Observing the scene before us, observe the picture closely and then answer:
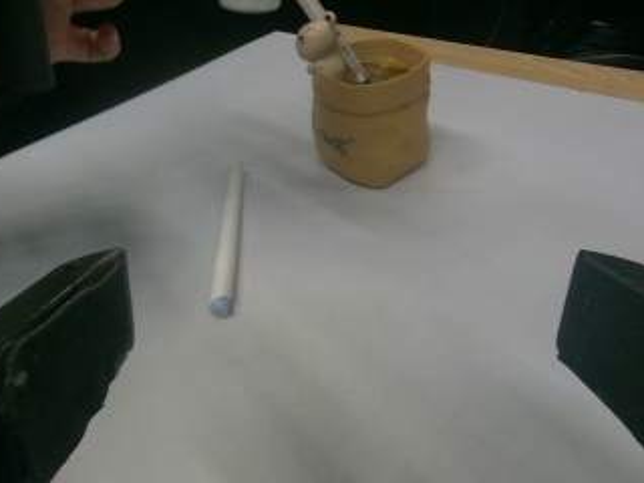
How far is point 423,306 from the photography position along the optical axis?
0.748 ft

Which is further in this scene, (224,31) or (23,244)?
(224,31)

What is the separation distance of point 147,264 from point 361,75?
0.622 ft

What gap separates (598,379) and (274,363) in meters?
0.159

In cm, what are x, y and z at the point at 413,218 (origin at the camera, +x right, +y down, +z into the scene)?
(5.7, -1.5, 27.9)

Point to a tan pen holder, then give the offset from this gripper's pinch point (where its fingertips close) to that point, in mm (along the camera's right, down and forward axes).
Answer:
(371, 111), offset (26, -84, 152)

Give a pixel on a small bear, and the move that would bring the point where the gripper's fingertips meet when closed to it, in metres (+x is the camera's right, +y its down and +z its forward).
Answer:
(318, 39), offset (-0.005, -0.131, 0.156)

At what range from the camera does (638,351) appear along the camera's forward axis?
2.82 inches

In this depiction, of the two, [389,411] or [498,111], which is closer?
[389,411]

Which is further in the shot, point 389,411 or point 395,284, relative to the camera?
point 395,284

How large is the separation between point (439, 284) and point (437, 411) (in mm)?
71

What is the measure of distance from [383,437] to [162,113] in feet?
1.308

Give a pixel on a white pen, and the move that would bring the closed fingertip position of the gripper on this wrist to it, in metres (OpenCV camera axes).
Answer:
[228, 238], offset (-0.062, -0.008, 0.162)

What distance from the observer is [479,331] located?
21.4 cm

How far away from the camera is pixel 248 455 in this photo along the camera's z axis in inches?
7.24

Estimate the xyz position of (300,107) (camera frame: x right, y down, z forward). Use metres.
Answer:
(-0.021, -0.127, 0.416)

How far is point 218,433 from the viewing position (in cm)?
19.2

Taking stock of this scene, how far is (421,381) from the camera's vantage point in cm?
19.9

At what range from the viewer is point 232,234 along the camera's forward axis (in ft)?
0.916

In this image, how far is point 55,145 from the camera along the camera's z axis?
43.7 cm
